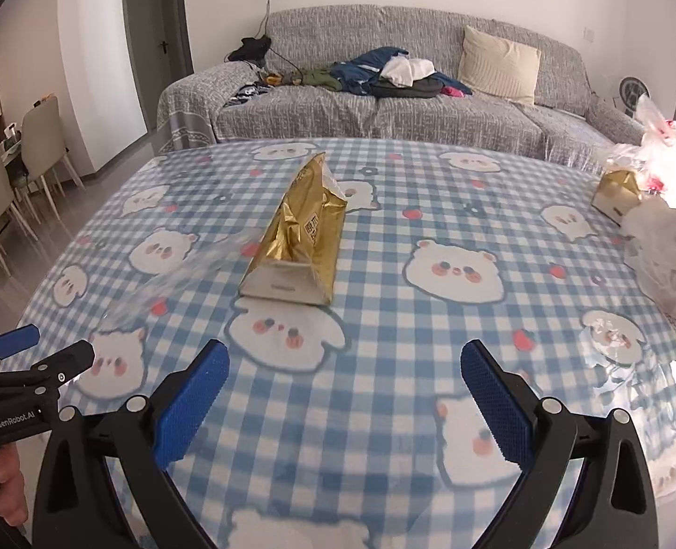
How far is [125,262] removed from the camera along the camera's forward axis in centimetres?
30.1

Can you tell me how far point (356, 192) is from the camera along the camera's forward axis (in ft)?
1.211

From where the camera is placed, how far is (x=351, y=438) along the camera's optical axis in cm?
17.2

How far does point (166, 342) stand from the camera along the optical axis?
225 millimetres

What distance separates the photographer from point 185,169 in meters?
0.468

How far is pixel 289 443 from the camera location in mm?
170

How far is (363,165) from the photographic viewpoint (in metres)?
0.423

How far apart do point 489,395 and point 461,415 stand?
114 mm

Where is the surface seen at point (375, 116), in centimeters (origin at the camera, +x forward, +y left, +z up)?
(87.5, -12.6, 53.8)

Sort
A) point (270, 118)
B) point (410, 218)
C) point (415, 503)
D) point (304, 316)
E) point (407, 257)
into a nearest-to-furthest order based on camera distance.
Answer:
1. point (415, 503)
2. point (304, 316)
3. point (407, 257)
4. point (410, 218)
5. point (270, 118)

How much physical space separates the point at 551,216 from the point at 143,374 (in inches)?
20.54

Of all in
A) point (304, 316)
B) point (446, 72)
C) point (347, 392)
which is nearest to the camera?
point (347, 392)

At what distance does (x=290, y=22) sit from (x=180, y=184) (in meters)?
1.385

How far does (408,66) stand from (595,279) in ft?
3.702

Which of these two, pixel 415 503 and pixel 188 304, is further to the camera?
pixel 188 304

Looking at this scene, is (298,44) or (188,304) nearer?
(188,304)

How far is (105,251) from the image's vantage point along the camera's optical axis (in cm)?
32.0

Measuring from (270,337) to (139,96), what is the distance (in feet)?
10.380

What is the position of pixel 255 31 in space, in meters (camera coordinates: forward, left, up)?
(1.235, 0.516, 1.459)

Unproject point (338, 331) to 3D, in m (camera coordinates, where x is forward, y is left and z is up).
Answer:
(0.230, 0.000, -0.046)

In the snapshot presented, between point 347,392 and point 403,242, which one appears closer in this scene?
point 347,392

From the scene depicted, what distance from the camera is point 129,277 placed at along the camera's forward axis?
283 millimetres

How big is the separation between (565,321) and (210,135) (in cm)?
121.3
